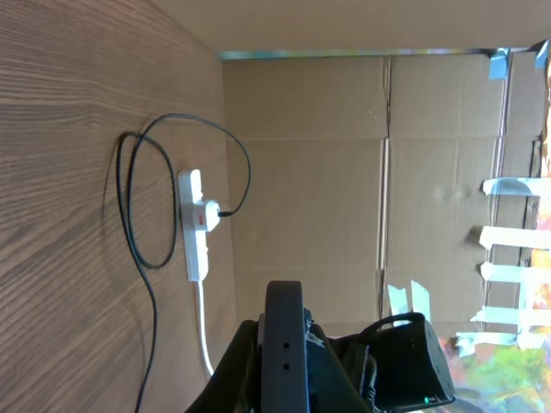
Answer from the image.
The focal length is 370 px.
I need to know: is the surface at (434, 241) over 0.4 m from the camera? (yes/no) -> Yes.
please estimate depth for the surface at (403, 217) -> 1.030 m.
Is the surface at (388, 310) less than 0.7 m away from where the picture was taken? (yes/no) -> No.
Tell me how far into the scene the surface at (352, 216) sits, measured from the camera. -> 1.040 m.
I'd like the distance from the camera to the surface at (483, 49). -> 0.911 m.
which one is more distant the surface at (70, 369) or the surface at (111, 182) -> The surface at (111, 182).
